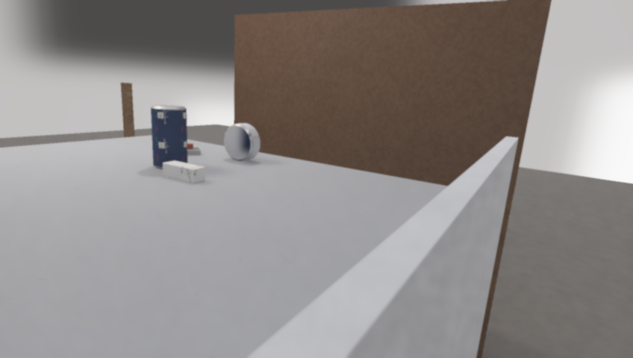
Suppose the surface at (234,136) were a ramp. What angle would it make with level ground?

about 90 degrees

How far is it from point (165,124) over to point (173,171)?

about 10.5 cm

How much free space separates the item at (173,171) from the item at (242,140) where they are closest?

about 17.3 cm

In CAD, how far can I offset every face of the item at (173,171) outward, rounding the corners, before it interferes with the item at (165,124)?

about 3.2 cm

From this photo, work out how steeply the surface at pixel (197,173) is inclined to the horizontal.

about 89 degrees

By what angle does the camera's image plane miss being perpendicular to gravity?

about 76 degrees

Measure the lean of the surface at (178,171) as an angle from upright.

about 0 degrees

